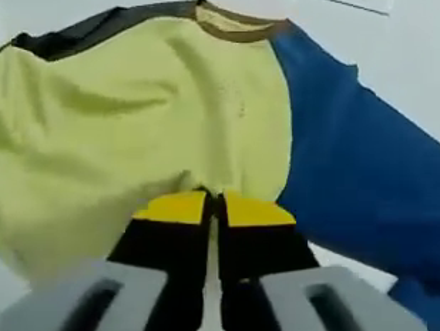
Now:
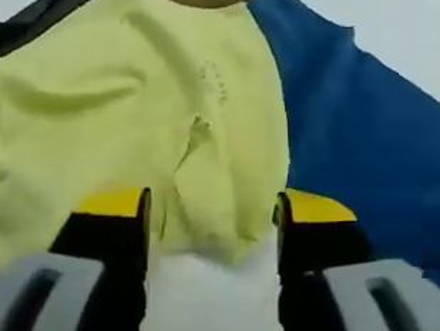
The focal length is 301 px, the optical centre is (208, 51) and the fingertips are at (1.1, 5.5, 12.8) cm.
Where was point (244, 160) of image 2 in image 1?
[251, 169]
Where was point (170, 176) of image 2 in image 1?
[187, 175]
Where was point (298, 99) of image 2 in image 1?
[303, 124]
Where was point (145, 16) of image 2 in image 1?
[183, 43]
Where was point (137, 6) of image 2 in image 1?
[176, 34]
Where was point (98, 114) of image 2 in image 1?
[133, 119]
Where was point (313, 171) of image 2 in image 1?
[308, 187]
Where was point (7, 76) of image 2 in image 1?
[55, 77]
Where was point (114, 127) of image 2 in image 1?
[145, 132]
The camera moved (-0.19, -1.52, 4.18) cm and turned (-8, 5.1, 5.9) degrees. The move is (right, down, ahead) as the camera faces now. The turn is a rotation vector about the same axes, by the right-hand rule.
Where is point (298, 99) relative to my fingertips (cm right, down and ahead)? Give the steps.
In image 1: (303, 124)
Lens distortion: too large to triangulate
Depth by eye: about 19.7 cm
Right of the camera: about 6.1 cm
Down from the camera: about 3.3 cm
From the fingertips = (right, down, depth) - fingertips = (6.1, 3.3, 19.7) - (1.1, 5.5, 12.8) = (5.0, -2.2, 6.9) cm
Is that point where the fingertips would close? no
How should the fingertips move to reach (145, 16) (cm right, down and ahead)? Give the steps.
In image 1: (183, 43)
Lens distortion: too large to triangulate
Depth by eye: about 26.8 cm
Right of the camera = (x - centre x) * depth / focal length = (145 - 208) * 26.8 / 301 = -5.6 cm
Down from the camera = (y - centre y) * depth / focal length = (16 - 51) * 26.8 / 301 = -3.1 cm
From the fingertips = (right, down, depth) - fingertips = (-5.6, -3.1, 26.8) - (1.1, 5.5, 12.8) = (-6.7, -8.6, 14.0) cm
Is that point where the fingertips would close? no
